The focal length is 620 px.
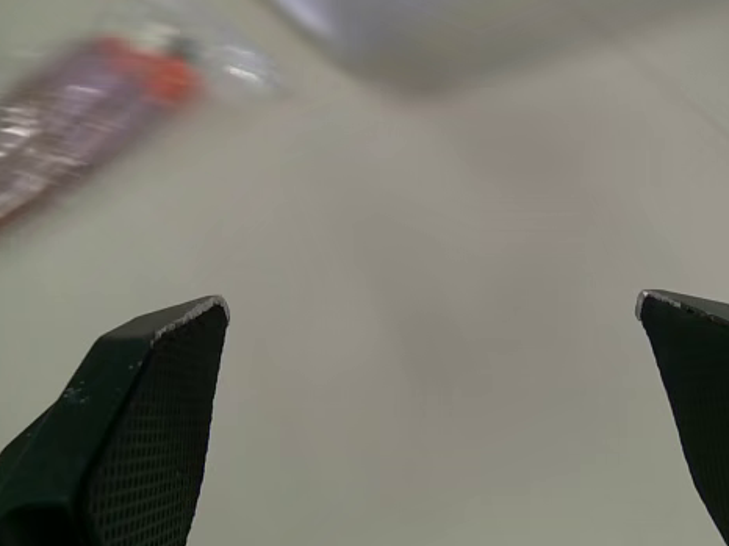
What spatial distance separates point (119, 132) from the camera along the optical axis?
251mm

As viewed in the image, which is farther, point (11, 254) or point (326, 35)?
point (326, 35)

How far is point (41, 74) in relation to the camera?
264mm

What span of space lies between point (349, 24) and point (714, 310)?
0.814 feet

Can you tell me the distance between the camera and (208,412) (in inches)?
3.71

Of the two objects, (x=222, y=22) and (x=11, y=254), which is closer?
(x=11, y=254)

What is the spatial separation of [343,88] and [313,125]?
0.026 meters

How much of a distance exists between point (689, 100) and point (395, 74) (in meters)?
0.139

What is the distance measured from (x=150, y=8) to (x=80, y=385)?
27.2 centimetres

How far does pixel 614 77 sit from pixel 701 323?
0.237 meters

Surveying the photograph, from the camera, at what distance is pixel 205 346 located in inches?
3.65

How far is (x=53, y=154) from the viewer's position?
244 millimetres

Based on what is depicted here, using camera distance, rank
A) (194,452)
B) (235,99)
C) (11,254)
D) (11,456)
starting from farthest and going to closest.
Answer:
(235,99), (11,254), (194,452), (11,456)

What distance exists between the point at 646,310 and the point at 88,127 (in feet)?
0.755

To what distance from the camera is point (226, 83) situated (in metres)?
0.268

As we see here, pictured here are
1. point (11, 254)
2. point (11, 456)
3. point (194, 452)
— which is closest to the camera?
point (11, 456)

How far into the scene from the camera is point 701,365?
0.083 meters

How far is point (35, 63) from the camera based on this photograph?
0.877 feet

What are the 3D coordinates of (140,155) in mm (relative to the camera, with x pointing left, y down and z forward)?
(90, -47, 246)

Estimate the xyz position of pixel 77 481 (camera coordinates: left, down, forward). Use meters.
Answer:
(0.026, 0.019, 0.057)

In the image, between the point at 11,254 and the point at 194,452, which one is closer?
the point at 194,452

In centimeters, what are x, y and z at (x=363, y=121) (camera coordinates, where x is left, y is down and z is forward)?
(0.0, -6.6, 26.3)

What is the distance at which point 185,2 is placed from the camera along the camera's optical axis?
0.294 metres
